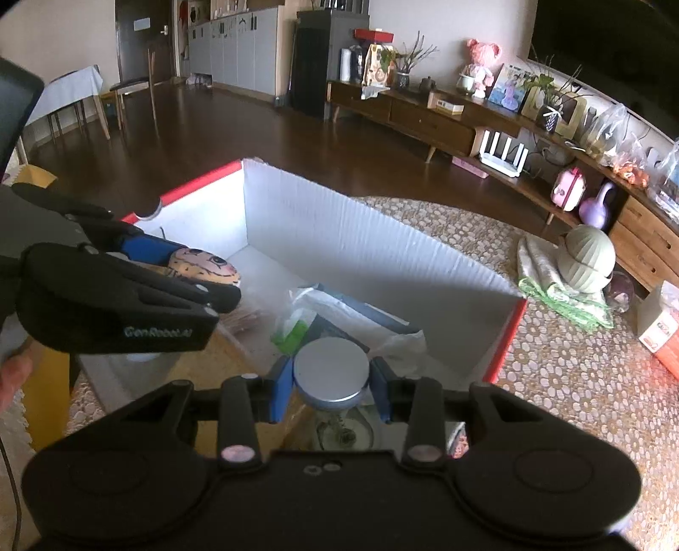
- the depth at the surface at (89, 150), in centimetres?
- The estimated depth of the surface at (89, 150) from the camera is 198 cm.
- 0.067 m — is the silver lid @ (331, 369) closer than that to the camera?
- No.
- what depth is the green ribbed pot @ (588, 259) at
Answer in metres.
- The range from the camera to the green ribbed pot @ (588, 259) is 0.30 m.
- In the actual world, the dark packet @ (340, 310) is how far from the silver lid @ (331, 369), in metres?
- The dark packet @ (340, 310) and the silver lid @ (331, 369) are 0.07 m apart.
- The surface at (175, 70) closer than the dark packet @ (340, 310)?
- No.
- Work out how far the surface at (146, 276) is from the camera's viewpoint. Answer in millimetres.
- In this image, the depth of the surface at (146, 276) is roughly 119 mm.
